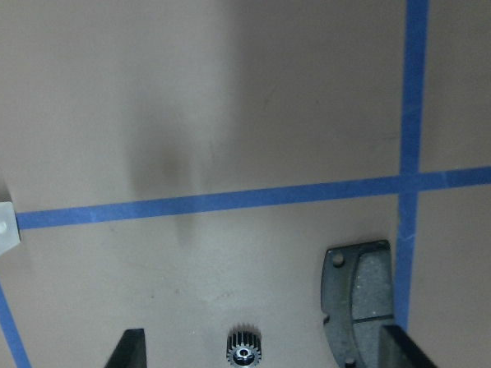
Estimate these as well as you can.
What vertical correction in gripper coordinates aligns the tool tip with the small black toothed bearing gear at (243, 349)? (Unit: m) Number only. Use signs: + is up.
-0.043
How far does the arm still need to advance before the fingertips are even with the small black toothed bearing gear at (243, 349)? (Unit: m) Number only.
0.069
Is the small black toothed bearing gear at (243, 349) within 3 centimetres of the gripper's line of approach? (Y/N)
N
